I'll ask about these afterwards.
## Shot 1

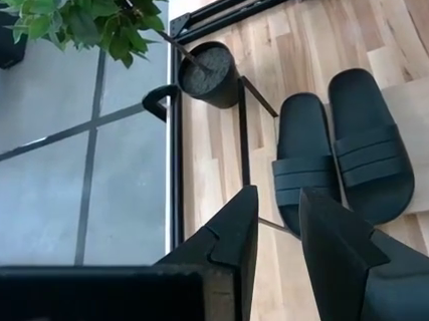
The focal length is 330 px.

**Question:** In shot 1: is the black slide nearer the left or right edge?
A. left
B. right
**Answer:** B.

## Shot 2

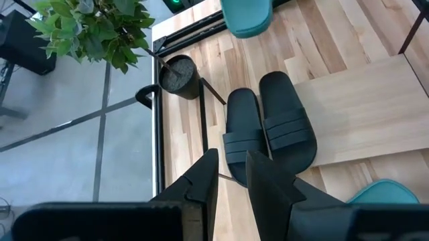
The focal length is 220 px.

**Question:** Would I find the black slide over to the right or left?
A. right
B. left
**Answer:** A.

